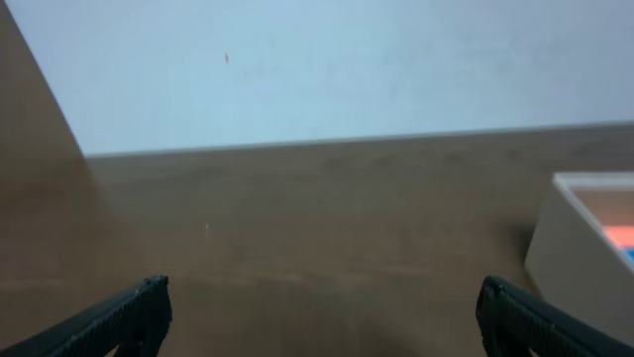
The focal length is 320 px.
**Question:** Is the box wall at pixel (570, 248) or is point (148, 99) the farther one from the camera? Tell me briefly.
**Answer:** Farther: point (148, 99)

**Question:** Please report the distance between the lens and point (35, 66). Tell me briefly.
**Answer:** It's roughly 0.570 m from the lens.

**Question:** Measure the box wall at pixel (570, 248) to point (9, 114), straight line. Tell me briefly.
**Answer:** approx 0.775 m

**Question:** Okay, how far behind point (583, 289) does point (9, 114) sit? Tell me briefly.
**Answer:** Estimated 0.306 m.

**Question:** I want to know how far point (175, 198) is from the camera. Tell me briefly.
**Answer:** Around 0.488 m.

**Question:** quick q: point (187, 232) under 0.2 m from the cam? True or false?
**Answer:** False.

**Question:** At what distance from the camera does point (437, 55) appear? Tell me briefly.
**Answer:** Close to 0.523 m.

